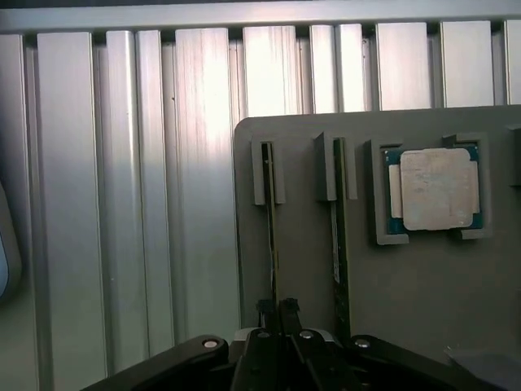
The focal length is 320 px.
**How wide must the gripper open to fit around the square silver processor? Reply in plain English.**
0.043 m, roughly.

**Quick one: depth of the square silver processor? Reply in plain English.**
It's roughly 0.170 m from the lens.

